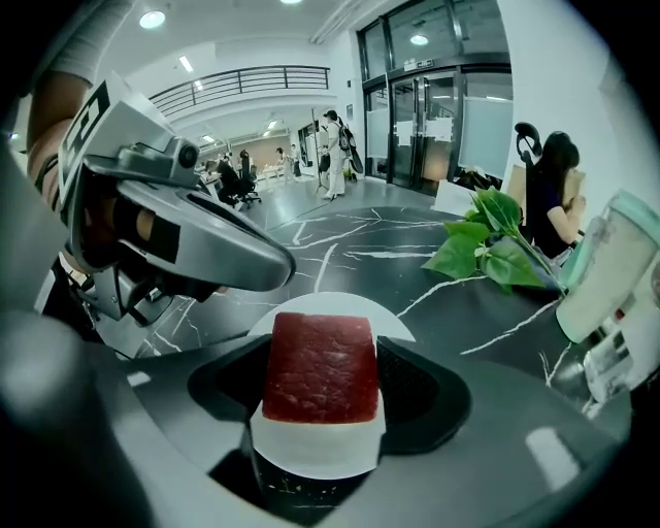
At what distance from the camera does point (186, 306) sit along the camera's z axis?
0.594ft

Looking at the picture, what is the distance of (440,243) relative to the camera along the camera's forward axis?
0.245 meters

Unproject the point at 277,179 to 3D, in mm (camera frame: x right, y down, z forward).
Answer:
(-1728, -2776, 4943)

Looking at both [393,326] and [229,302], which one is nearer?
[393,326]

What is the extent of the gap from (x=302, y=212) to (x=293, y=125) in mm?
5056

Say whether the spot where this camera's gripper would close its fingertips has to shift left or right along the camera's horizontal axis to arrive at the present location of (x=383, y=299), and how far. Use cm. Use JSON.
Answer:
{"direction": "right", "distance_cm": 7.1}

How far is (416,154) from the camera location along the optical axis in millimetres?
2713

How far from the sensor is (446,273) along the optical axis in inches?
7.22

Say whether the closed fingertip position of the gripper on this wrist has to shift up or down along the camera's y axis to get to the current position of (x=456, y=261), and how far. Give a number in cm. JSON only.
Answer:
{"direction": "up", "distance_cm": 5.0}

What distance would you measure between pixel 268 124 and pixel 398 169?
16.838 feet

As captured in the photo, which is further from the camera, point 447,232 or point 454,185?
point 454,185

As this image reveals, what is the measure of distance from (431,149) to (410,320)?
373.4cm

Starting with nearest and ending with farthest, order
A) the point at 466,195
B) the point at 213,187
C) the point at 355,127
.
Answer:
the point at 466,195 → the point at 213,187 → the point at 355,127

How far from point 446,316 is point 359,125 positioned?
199.34 inches

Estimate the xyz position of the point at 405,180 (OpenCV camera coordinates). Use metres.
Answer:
(1.867, -1.874, 3.248)

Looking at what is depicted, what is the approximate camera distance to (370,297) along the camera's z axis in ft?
0.570

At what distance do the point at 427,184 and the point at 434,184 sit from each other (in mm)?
183

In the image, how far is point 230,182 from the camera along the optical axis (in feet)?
8.888

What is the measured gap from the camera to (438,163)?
7.770 feet

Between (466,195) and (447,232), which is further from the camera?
(466,195)

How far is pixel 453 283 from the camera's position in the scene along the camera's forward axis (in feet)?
0.563

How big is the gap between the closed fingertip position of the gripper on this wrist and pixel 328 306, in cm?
5.2

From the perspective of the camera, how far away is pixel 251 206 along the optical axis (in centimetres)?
336.3

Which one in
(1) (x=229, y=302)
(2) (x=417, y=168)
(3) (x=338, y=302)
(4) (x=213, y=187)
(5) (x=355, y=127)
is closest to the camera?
(3) (x=338, y=302)

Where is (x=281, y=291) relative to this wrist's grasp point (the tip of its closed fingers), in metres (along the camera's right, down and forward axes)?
(-0.054, -0.011, 0.089)

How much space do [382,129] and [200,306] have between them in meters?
4.755

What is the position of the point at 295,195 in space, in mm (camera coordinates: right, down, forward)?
(-787, -1576, 3619)
